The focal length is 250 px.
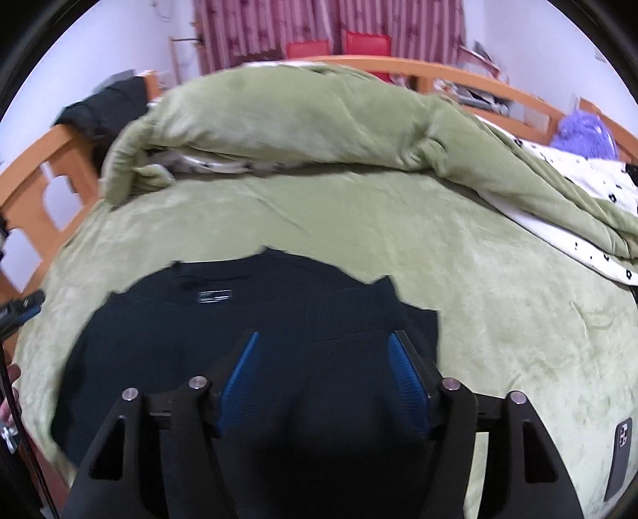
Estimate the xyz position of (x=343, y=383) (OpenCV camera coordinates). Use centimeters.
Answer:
(1.9, 10.9, 22.4)

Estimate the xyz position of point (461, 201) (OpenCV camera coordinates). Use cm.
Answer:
(27.9, -14.3, 43.0)

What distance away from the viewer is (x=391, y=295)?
28.6cm

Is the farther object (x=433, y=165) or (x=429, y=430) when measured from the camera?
(x=433, y=165)

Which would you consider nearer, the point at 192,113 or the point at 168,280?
the point at 168,280

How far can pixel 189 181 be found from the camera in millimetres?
576

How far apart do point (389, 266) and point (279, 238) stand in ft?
0.58

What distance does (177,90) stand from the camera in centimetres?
42.5

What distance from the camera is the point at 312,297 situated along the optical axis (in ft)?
0.99

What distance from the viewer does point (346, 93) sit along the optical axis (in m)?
0.44

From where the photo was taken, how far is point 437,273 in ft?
1.04

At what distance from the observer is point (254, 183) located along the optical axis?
0.51 meters

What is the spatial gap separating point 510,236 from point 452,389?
1.420 ft

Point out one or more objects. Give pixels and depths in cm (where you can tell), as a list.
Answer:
- phone [620, 455]
- small label [214, 296]: 31.4 cm
- rolled green duvet [303, 120]: 43.1 cm

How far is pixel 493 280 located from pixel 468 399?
1.025 feet

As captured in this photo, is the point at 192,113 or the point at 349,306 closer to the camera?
the point at 349,306

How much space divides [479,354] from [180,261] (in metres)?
0.45

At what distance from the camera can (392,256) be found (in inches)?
13.45
